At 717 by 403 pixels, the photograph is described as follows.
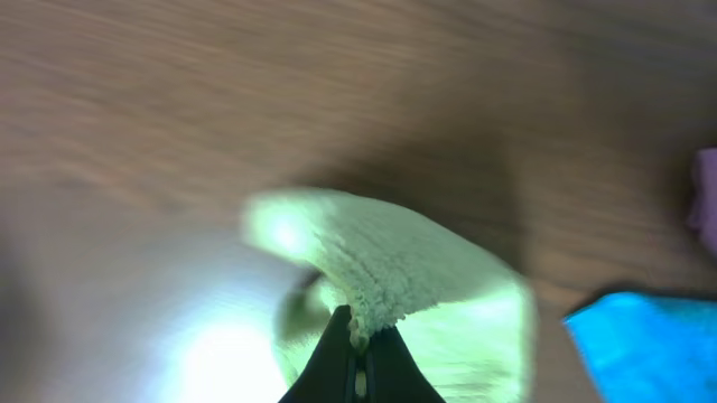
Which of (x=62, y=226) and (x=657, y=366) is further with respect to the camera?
(x=62, y=226)

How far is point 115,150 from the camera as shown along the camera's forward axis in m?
0.288

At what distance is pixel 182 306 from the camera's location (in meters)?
0.278

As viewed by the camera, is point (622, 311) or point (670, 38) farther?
point (670, 38)

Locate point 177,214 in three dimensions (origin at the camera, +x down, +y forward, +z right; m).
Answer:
(0.011, 0.282, -0.138)

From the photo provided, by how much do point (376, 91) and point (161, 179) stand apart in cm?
18.2

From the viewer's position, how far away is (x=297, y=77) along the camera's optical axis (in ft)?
0.929

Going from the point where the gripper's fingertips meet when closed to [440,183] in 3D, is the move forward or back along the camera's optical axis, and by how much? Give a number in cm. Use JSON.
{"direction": "forward", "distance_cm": 17.9}

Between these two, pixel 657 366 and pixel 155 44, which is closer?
pixel 657 366

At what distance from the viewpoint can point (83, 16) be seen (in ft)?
0.967

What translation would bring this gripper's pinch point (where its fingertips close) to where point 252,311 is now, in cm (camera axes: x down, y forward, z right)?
(5.0, 18.0, -7.8)

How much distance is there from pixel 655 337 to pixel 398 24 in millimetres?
293

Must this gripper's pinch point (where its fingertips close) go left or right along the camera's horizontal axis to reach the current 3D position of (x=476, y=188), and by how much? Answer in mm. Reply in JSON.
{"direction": "right", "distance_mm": 91}

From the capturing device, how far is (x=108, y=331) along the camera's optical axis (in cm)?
28.0

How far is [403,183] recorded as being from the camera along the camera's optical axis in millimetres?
275

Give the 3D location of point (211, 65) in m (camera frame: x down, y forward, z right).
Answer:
(-0.107, 0.287, -0.114)

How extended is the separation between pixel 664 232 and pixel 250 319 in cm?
31.4

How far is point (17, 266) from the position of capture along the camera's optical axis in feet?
0.940

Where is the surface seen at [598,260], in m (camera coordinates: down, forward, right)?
(0.044, 0.265, 0.179)

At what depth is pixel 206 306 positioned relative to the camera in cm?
27.7

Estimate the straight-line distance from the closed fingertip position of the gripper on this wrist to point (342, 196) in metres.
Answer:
0.185

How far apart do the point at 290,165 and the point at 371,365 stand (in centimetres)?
22.9

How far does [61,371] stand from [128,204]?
0.139m

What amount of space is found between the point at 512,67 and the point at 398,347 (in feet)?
0.877

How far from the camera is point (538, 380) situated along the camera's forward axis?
262 millimetres
